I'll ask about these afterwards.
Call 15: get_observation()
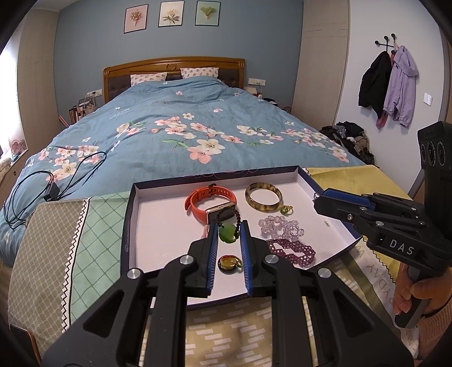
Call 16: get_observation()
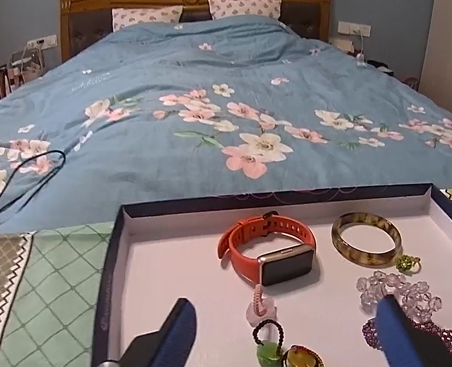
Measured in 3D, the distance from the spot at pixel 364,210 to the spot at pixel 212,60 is 1124mm.
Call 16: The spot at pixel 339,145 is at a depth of 634mm.
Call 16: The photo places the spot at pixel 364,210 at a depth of 293mm.
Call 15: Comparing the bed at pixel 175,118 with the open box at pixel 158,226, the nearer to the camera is the open box.
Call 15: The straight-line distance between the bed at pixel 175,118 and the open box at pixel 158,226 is 632mm.
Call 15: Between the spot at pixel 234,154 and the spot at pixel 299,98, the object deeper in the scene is the spot at pixel 299,98.
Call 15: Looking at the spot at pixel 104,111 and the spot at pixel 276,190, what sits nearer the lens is the spot at pixel 276,190.
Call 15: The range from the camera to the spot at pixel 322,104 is 1807mm.
